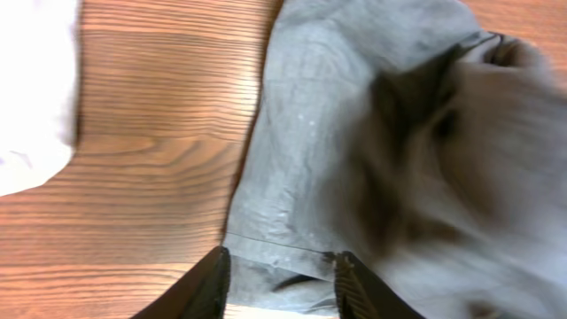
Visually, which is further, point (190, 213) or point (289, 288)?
point (289, 288)

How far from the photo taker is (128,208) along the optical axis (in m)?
0.262

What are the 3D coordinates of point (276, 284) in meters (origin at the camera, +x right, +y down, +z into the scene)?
(-0.008, 0.129, 0.298)

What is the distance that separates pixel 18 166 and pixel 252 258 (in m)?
0.209

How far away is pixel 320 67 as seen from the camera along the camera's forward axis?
0.266 m

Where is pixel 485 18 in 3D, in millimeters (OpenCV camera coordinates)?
(200, -142, 284)

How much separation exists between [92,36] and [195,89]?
0.293ft

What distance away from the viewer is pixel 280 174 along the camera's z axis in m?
0.279

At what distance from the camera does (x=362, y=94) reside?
0.278 m

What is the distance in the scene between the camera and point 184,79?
0.818 feet

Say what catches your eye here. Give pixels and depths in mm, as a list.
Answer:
- grey shorts (354, 116): 281 mm

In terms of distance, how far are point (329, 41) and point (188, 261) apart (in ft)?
0.815

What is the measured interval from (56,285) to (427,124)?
1.230ft

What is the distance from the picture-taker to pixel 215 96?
0.840 ft

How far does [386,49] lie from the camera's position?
268 mm

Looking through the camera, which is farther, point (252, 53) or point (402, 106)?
point (402, 106)

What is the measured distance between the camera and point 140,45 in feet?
0.783
